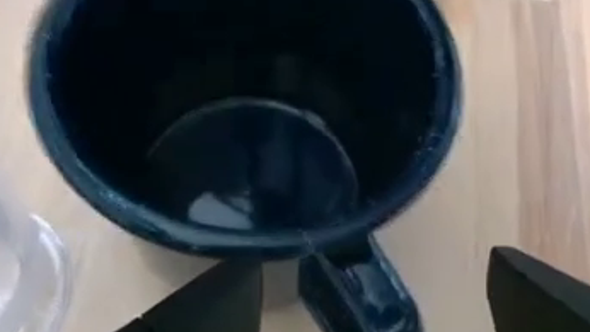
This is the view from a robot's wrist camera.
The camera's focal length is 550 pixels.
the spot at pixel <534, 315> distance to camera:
8.6 centimetres
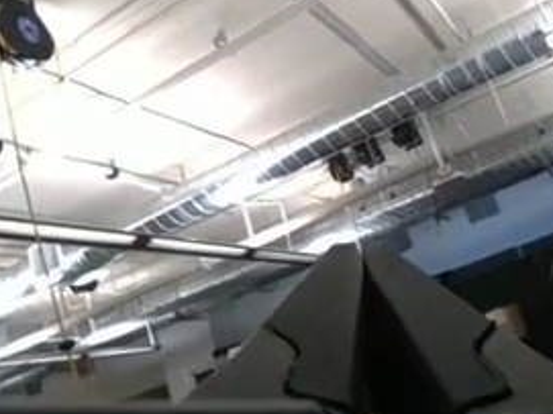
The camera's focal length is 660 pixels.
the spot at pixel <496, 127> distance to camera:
474.7 centimetres
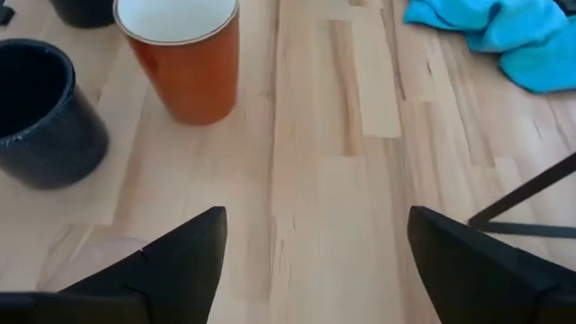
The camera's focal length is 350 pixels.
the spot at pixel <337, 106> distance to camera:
37.7 centimetres
